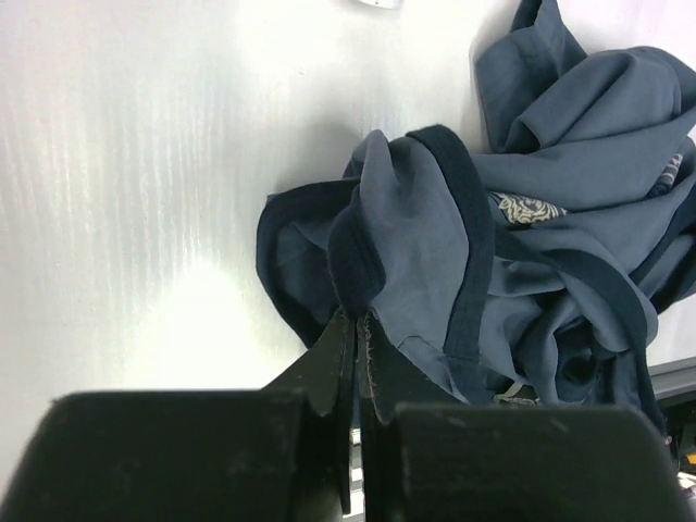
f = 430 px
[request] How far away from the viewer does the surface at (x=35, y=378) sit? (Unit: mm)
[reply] ~201 mm
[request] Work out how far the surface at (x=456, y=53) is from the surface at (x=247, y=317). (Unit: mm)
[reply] ~187 mm
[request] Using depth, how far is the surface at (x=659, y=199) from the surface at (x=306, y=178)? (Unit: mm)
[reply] ~196 mm
